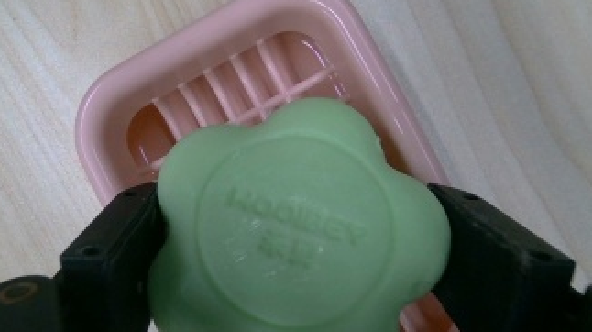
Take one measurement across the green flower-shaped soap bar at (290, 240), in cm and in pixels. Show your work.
True size ≈ 5.6 cm
Edges: (157, 192), (428, 290)
Size in the image = √((428 − 157)² + (290 − 192)²) = 288 px
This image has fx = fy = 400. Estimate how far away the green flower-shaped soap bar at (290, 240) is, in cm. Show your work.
Depth = focal length × true size ÷ size in the image = 400 × 5.6 ÷ 288 = 7.8 cm
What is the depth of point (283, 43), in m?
0.116
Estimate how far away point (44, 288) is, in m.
0.064
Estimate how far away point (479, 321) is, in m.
0.076
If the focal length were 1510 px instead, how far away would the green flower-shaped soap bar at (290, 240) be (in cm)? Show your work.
Depth = focal length × true size ÷ size in the image = 1510 × 5.6 ÷ 288 = 29.4 cm
